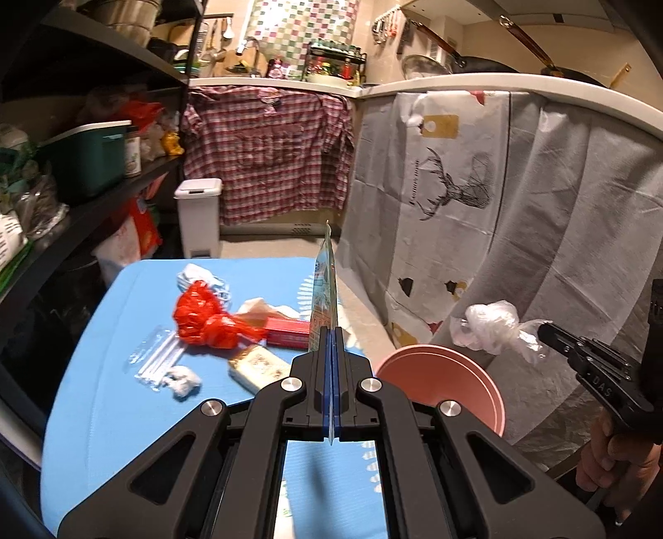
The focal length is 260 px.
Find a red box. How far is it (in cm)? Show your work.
Pixel: (286, 333)
Endpoints: (285, 347), (288, 319)
Apparent size = sqrt((288 - 285)^2 + (347 - 319)^2) = 28 px
Physical size: about 4.0 cm
Distance from the camera = focal length * physical size / apparent size = 260 * 4.0 / 28 = 37.1 cm
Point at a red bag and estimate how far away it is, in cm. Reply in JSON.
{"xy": [201, 321], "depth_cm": 30.2}
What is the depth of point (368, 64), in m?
1.28
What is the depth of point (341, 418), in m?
0.07
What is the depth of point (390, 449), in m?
0.05
